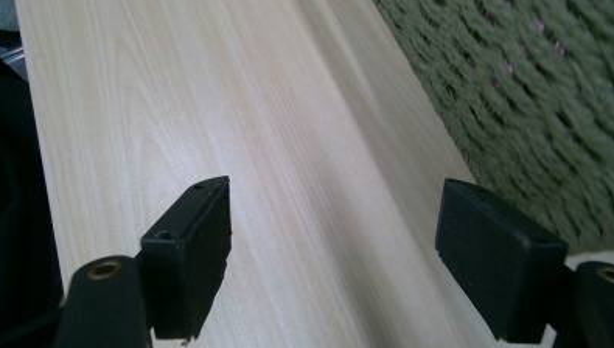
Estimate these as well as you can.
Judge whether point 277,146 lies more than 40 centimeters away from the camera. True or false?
False.

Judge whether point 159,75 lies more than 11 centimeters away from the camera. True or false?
True.

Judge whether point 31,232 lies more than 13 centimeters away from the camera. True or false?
True.

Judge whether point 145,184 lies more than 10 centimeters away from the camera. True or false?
True.

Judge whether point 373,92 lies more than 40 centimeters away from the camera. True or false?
False.

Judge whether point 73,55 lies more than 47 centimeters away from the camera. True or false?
False.

